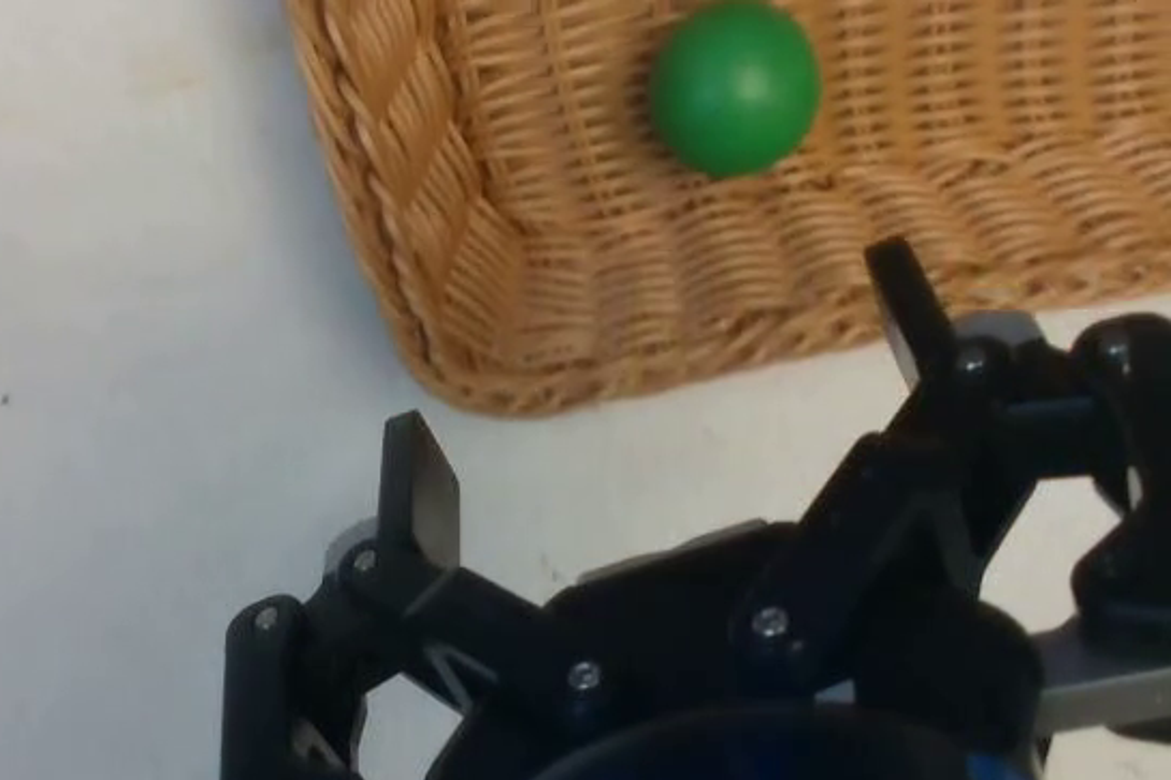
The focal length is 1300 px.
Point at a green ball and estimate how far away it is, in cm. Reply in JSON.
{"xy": [733, 76], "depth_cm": 32.9}
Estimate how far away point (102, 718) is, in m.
0.484
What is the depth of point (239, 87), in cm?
37.1
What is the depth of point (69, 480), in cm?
43.4
